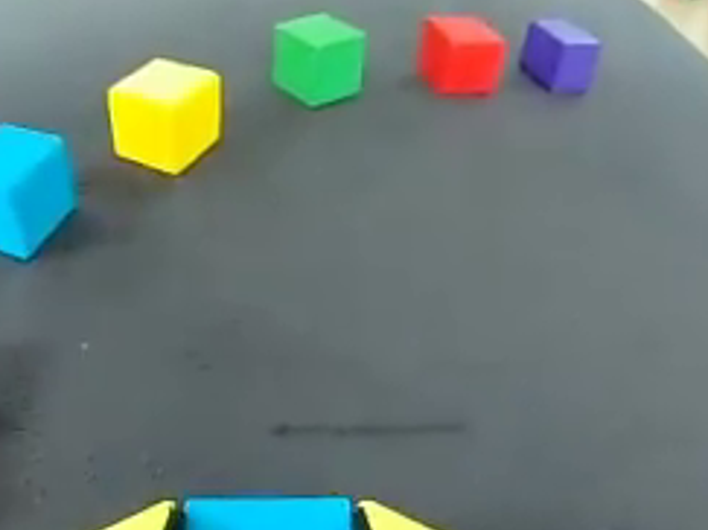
If the purple cube at <557, 53> stays put, which way does the yellow cube at <164, 106> go to reach it, right or left? Answer: Right
Toward which side of the frame must the yellow cube at <164, 106> be moved to get to the green cube at <319, 53>? Say left or right. Answer: Right
Would you say the green cube at <319, 53> is narrower than 0.7 in? Answer: Nope
